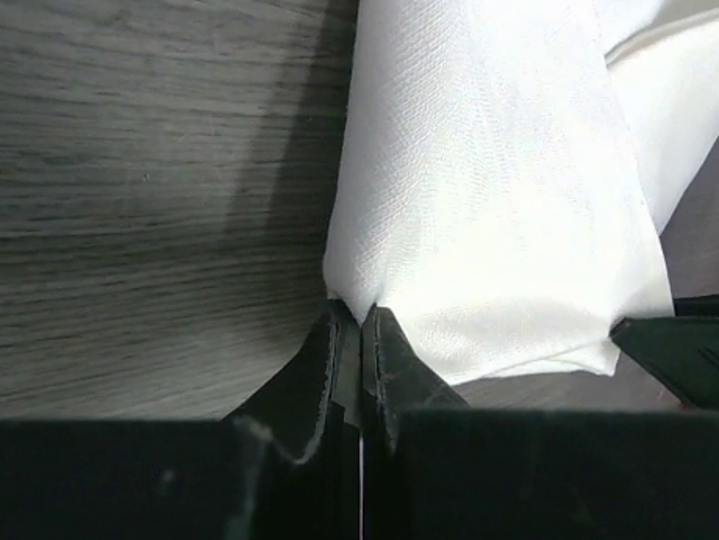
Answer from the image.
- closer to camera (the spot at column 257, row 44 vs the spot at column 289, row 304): The spot at column 257, row 44
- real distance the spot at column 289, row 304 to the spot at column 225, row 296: 20 mm
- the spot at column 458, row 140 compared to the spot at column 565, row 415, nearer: The spot at column 565, row 415
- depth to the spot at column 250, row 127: 136 mm
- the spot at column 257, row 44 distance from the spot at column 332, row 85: 23 mm
